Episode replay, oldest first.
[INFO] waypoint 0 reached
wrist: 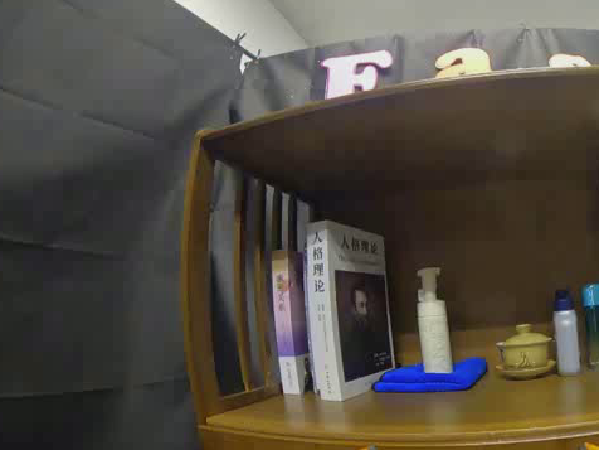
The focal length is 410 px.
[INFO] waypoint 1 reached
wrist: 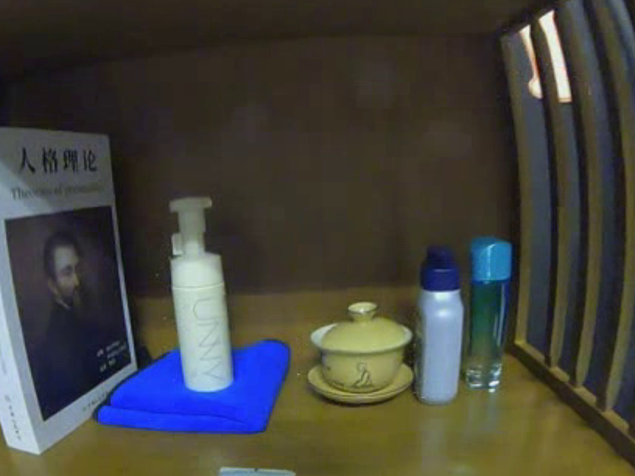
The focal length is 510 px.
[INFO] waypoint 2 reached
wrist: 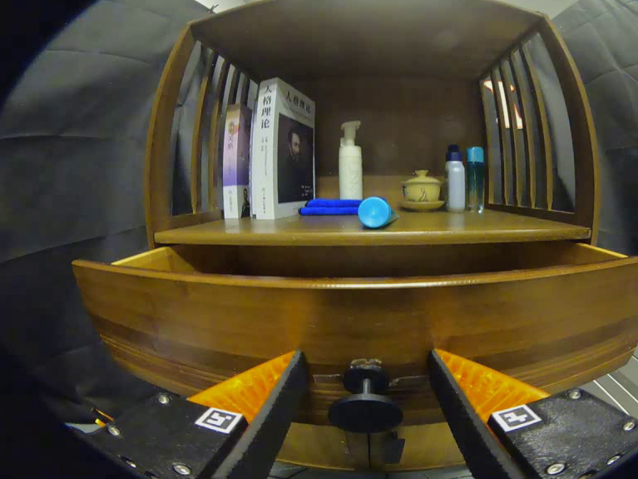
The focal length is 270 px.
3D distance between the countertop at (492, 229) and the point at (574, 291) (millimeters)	148
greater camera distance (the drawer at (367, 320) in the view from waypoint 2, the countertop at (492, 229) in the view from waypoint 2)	countertop
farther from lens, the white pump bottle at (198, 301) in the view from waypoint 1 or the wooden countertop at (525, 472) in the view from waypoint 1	white pump bottle
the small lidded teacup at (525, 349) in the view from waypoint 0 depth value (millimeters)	466
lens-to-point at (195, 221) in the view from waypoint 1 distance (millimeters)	407
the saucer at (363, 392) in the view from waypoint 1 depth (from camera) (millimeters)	389
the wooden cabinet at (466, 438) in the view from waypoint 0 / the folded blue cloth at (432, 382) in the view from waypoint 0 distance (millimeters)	203
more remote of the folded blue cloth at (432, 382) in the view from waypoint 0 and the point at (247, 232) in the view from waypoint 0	point at (247, 232) in the view from waypoint 0
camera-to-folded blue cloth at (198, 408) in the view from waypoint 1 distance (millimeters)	358
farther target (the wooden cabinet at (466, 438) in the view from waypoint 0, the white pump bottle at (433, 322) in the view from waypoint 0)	white pump bottle
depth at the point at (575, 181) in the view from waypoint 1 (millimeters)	378
